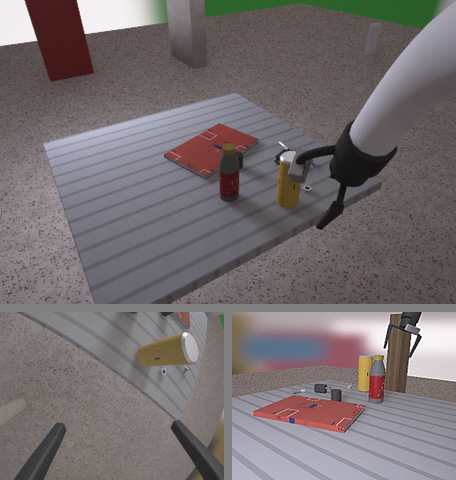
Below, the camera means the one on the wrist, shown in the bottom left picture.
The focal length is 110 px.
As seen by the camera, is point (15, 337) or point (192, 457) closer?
point (192, 457)

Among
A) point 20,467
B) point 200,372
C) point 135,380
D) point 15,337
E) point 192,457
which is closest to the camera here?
point 192,457

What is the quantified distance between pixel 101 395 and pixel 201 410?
199.0cm

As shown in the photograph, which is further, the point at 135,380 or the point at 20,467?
the point at 20,467

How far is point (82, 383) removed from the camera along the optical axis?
81.0cm

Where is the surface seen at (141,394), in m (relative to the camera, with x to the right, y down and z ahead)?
(0.287, -0.018, 1.009)

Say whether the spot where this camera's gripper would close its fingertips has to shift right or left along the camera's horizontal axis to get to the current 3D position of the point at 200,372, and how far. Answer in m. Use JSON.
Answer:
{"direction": "right", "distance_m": 1.509}

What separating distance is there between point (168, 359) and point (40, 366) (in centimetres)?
83.7

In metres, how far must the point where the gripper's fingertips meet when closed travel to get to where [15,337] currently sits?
1.044

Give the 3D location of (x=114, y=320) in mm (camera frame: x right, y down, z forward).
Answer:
(5, -174, 206)

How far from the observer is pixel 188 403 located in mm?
1344

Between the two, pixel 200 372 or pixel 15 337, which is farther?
pixel 200 372

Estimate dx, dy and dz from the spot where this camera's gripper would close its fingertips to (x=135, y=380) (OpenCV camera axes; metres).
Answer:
(0.048, -0.065, 0.160)

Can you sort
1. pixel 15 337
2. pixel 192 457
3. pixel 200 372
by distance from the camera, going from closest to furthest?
pixel 192 457, pixel 15 337, pixel 200 372

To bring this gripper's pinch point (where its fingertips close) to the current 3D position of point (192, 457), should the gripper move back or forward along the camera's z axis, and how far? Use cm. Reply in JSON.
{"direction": "back", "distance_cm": 3.4}

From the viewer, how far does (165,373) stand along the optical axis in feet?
0.877

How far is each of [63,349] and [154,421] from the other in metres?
1.140

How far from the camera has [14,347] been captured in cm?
55.3

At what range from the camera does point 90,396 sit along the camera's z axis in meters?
0.847

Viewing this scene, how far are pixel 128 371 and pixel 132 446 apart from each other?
1.078 meters

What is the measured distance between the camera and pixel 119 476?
3.759 feet

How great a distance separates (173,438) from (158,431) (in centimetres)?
44.8

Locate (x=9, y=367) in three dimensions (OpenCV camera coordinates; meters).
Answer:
(-0.828, -0.230, 0.568)

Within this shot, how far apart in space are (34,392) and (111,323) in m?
0.782

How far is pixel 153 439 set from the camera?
3.933 feet

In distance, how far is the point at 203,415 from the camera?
1692mm

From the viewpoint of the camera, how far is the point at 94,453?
0.954m
